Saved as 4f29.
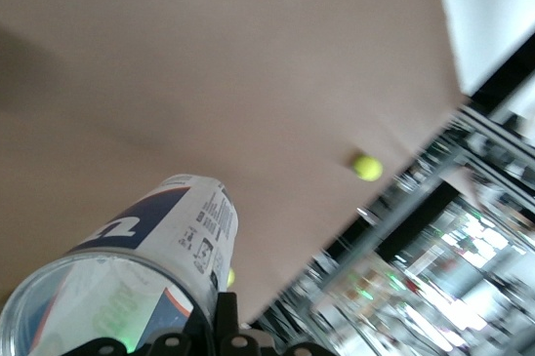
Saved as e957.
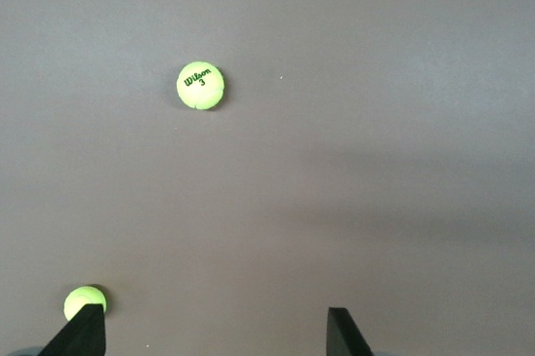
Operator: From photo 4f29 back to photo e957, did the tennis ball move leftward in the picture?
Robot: yes
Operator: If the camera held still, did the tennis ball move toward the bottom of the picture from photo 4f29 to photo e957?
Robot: no
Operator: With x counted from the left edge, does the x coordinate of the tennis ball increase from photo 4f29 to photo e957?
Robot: no
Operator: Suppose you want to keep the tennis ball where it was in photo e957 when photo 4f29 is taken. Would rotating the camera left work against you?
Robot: yes
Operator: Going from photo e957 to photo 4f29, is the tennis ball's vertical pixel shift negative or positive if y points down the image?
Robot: positive
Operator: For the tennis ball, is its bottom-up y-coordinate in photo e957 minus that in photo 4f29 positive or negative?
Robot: positive
